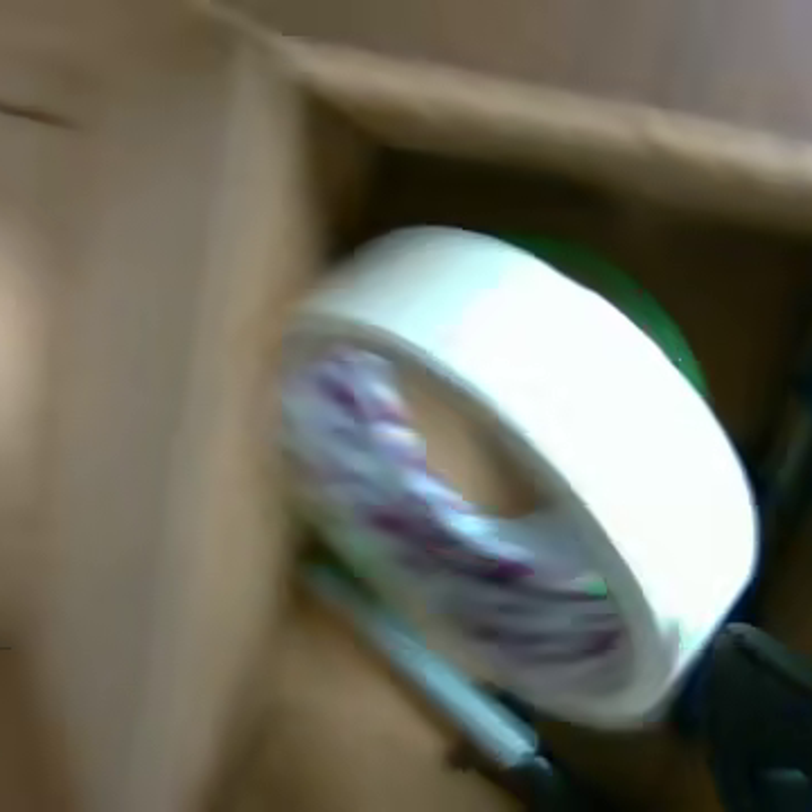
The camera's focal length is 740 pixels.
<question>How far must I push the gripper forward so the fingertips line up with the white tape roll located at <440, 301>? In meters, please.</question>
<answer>0.041 m or so.</answer>
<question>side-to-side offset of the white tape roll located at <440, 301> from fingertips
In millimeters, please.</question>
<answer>Looks like 14 mm to the right.</answer>
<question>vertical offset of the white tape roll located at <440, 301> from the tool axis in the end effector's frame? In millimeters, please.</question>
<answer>The gripper should go 36 mm up.</answer>
